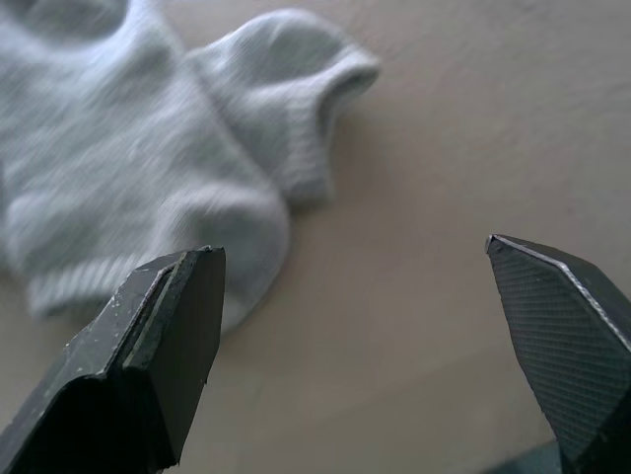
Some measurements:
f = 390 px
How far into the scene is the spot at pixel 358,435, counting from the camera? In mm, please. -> The spot at pixel 358,435 has a depth from the camera of 116 mm.
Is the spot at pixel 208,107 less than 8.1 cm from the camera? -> No.
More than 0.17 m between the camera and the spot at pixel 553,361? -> No.
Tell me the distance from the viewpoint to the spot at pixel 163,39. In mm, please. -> Relative to the camera, the spot at pixel 163,39 sits at a depth of 141 mm.
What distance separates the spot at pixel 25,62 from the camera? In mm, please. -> The spot at pixel 25,62 appears at a camera distance of 144 mm.
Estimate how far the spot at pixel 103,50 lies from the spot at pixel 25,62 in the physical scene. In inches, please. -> Measured point to point, the spot at pixel 25,62 and the spot at pixel 103,50 are 1.1 in apart.
